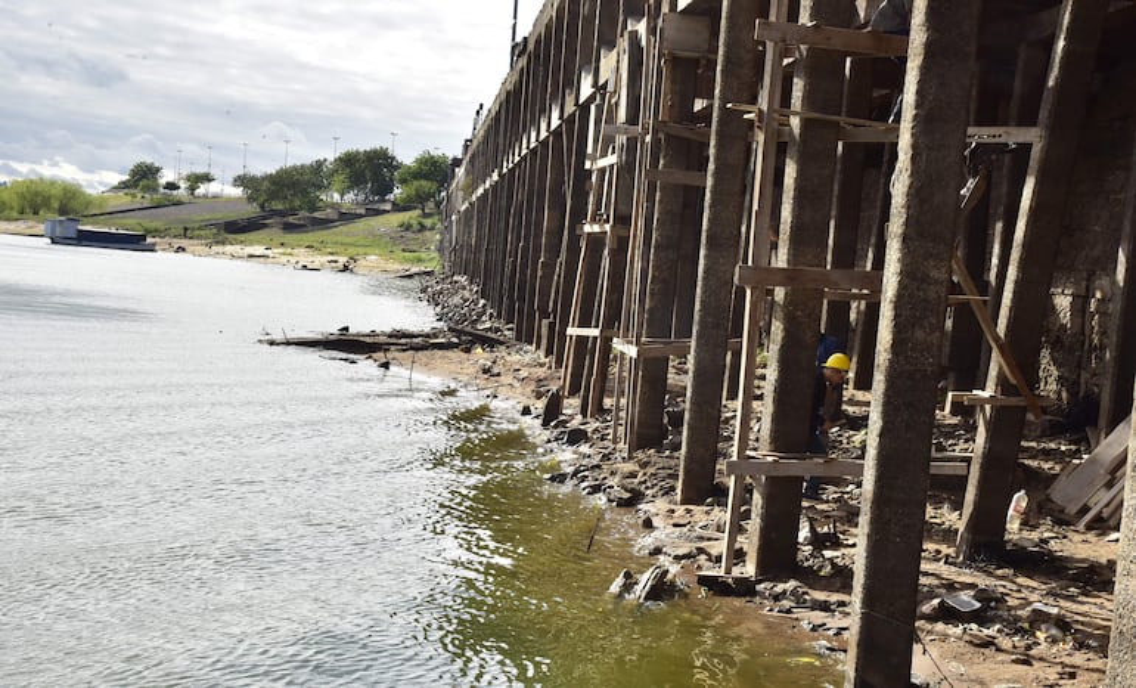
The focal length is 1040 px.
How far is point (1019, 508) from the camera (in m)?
8.898
